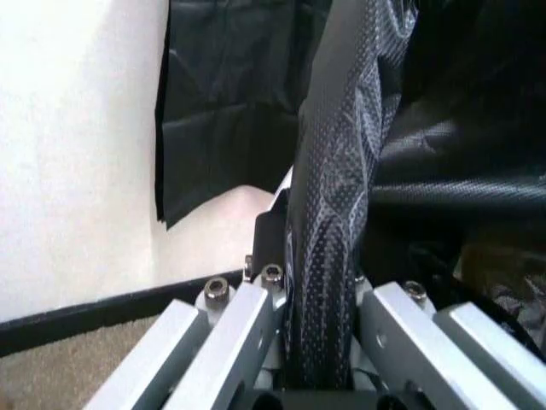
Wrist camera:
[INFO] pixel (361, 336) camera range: 9 cm
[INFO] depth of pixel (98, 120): 34 cm
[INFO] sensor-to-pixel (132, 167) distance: 38 cm
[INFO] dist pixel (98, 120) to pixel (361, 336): 36 cm
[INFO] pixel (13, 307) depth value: 39 cm
